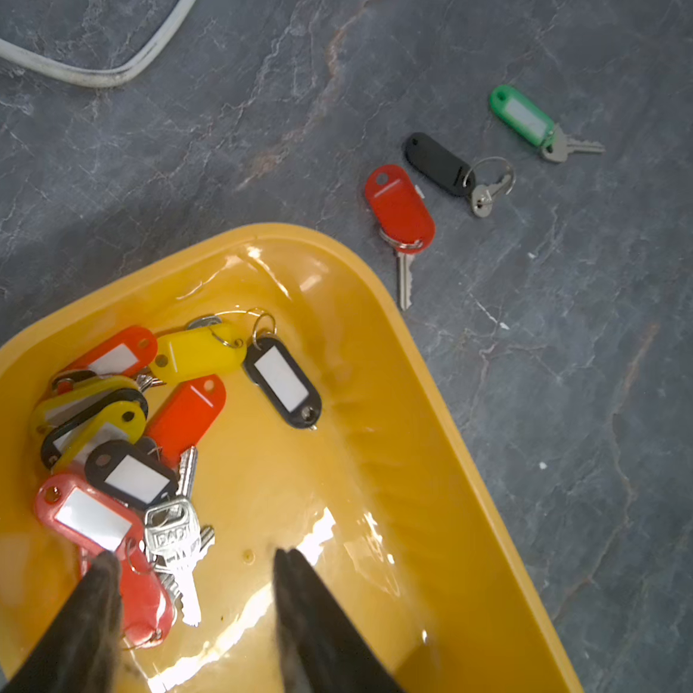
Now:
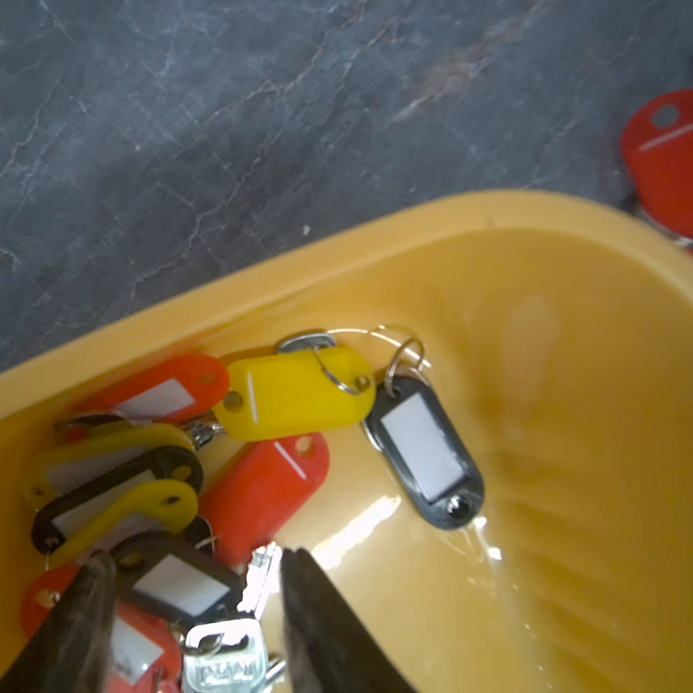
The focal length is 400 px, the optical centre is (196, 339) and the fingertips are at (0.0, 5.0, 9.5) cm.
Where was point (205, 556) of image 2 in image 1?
[152, 459]
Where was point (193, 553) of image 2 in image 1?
[144, 456]
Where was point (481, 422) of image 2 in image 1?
[312, 359]
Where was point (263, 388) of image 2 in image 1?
[179, 350]
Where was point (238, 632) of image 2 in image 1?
[178, 508]
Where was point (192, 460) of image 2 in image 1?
[140, 396]
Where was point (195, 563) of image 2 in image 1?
[145, 462]
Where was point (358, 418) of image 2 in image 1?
[238, 362]
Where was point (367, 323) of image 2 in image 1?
[237, 307]
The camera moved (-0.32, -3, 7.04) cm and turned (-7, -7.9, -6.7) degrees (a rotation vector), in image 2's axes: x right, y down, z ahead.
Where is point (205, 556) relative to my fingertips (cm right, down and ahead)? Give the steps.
Match in image 1: (152, 459)
Lens distortion: small
Corrected for the turn = (152, 459) rotated by (7, 7.9, 6.7) degrees = (197, 404)
Parallax in y = 404 - 556 = -152 px
Pixels from centre = 404 - 339 = 65 px
Depth = (focal length * move down - pixels from centre * move ahead) / parallax = (400 * (-3) - 65 * 7.04) / (-152) = (-1200 - 457.6) / (-152) = -1657.6 / (-152) = 10.9 cm
Right of the camera ≈ 0.2 cm
Down from the camera ≈ 5.5 cm
Offset = (right, down, depth) - fingertips = (0.2, 5.5, 10.9) - (0.0, 5.0, 9.5) = (0.2, 0.5, 1.4) cm
Between the fingers? maybe
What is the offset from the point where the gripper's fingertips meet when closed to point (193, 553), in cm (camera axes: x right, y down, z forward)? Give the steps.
Match in image 1: (144, 456)
Lens distortion: small
Corrected for the turn = (144, 456) rotated by (7, 7.9, 6.7) degrees = (190, 400)
Parallax in y = 400 - 553 = -153 px
Pixels from centre = 400 - 339 = 61 px
Depth = (focal length * move down - pixels from centre * move ahead) / parallax = (400 * (-3) - 61 * 7.04) / (-153) = (-1200 - 429.44) / (-153) = -1629.44 / (-153) = 10.6 cm
Right of the camera ≈ -0.1 cm
Down from the camera ≈ 5.3 cm
Offset = (right, down, depth) - fingertips = (-0.1, 5.3, 10.6) - (0.0, 5.0, 9.5) = (-0.1, 0.3, 1.1) cm
Between the fingers? maybe
